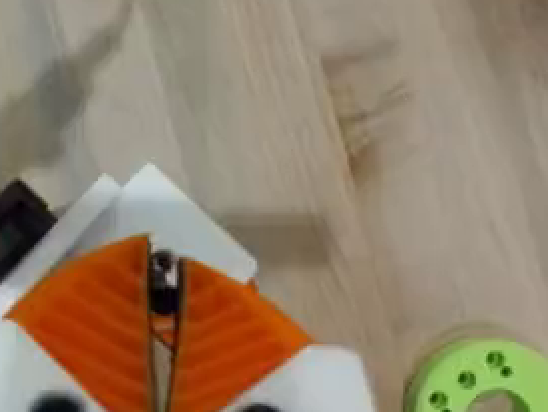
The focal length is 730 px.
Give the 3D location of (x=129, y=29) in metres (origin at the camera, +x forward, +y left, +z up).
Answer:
(0.410, 0.082, 0.101)

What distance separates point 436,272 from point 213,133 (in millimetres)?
150

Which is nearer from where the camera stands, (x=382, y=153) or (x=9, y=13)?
(x=9, y=13)

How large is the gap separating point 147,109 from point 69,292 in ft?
0.863

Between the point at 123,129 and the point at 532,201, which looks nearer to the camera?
the point at 123,129

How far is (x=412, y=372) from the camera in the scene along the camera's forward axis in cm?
43.9

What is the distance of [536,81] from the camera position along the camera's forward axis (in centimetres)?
45.7

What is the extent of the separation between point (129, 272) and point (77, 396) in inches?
1.69

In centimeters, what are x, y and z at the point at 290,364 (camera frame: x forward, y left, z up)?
(15.0, -0.3, -3.2)

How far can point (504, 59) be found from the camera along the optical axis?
0.454 metres

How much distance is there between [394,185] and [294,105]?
0.241 feet

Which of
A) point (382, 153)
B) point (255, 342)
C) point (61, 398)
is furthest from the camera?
point (382, 153)

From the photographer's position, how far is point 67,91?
1.318 feet

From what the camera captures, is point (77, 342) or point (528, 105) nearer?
point (77, 342)

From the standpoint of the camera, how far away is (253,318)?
16.5 centimetres

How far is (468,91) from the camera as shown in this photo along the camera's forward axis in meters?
0.449

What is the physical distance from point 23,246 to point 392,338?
0.271 m

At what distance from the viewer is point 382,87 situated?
1.438 ft

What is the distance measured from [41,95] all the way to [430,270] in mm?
243

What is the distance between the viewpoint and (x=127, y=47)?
16.11 inches

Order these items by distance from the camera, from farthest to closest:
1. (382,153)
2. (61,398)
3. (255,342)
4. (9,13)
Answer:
(382,153) → (9,13) → (255,342) → (61,398)

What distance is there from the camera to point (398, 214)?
439 mm

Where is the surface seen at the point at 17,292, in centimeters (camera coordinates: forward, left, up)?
(21.3, 7.7, -2.6)
